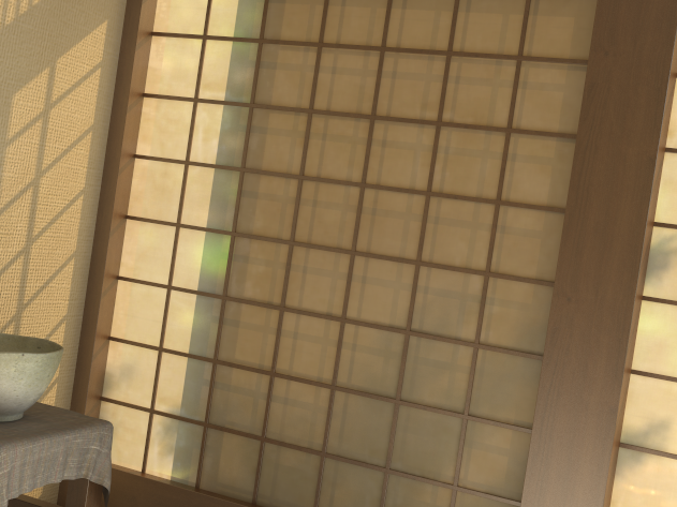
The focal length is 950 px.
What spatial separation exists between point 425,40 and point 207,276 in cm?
123

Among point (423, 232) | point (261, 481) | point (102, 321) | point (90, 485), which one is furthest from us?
point (102, 321)

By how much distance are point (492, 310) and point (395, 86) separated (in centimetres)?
88

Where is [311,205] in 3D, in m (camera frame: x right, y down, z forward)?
(-0.10, -0.18, 3.56)

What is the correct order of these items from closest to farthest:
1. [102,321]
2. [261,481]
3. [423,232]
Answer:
[423,232] → [261,481] → [102,321]

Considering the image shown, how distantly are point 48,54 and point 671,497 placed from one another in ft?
8.72

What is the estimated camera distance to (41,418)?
116 inches

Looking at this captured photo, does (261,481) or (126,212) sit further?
(126,212)

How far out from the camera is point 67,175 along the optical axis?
12.0ft

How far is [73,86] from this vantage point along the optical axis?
3615 mm

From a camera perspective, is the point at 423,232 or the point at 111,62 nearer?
the point at 423,232

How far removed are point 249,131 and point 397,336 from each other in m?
0.98

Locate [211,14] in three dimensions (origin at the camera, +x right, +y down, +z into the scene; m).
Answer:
(-0.50, -0.94, 3.76)

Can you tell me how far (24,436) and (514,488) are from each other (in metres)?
1.59

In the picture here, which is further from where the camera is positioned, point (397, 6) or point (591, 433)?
point (397, 6)

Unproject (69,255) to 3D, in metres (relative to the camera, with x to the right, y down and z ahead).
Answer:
(-1.05, 0.01, 3.73)

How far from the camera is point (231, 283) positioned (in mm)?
3688

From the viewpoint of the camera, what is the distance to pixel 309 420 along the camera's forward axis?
11.6ft

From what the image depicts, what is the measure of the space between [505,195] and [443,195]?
22 cm

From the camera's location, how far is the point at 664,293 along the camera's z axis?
3129mm

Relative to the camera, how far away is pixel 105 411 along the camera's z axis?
12.8 ft

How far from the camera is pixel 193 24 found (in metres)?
3.79

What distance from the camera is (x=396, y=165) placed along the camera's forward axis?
3.42 metres
